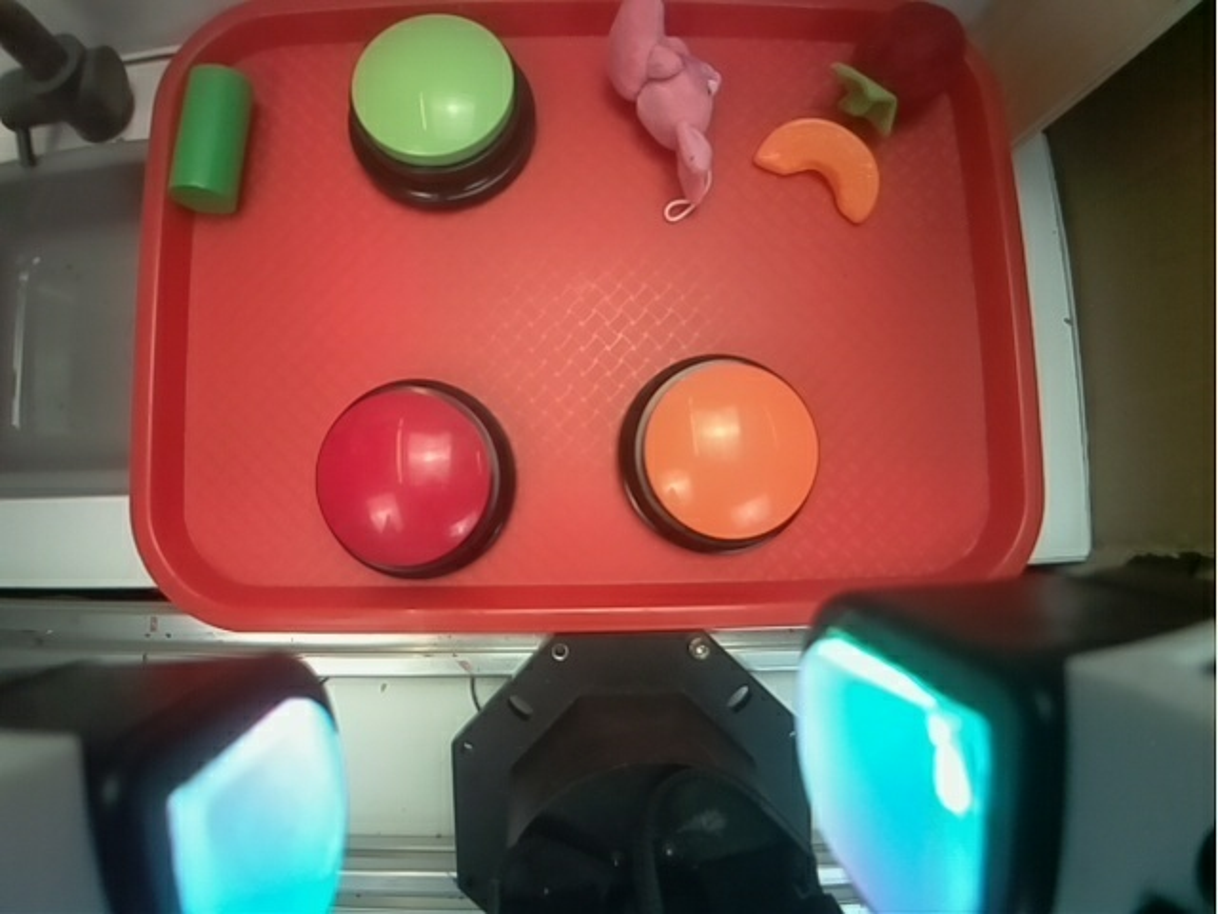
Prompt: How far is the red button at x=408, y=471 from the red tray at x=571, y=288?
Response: From the red button at x=408, y=471 to the red tray it is 11.2 cm.

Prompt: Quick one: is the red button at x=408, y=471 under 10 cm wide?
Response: yep

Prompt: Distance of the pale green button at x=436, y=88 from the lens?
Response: The distance from the camera to the pale green button at x=436, y=88 comes out to 25.7 cm.

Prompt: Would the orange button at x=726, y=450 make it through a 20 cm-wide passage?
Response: yep

